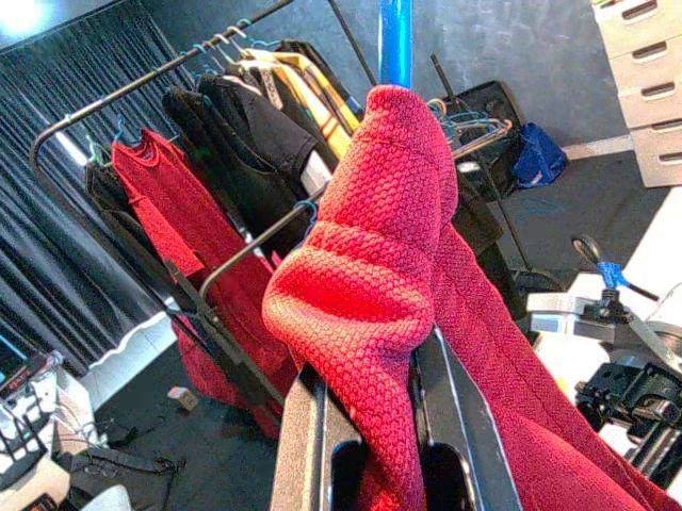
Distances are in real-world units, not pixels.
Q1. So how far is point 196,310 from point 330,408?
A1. 89.5 cm

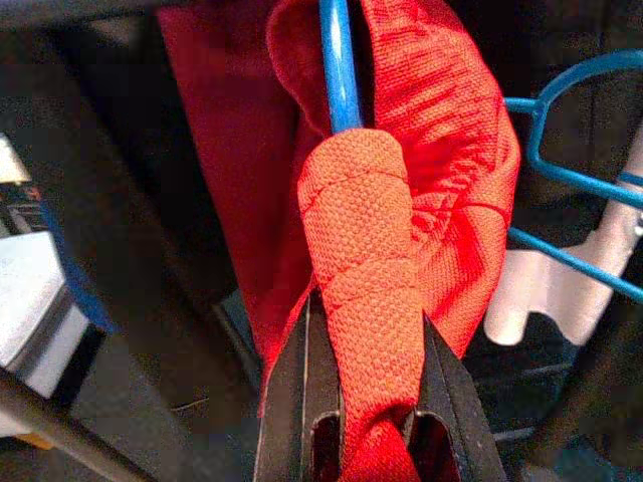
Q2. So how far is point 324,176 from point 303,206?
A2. 0.7 cm

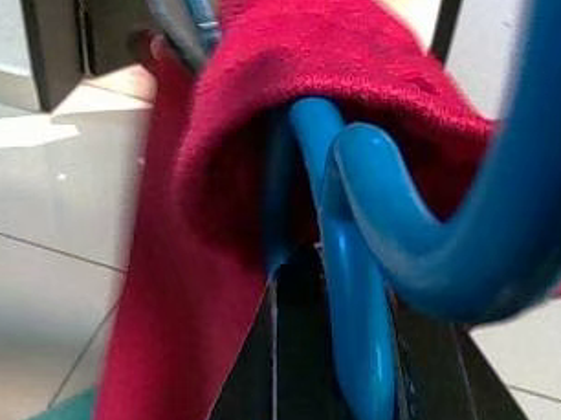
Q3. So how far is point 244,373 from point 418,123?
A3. 3.5 cm

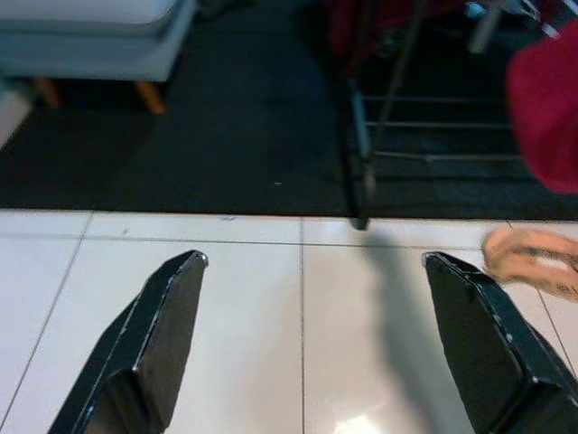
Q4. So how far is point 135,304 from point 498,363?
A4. 7.6 cm

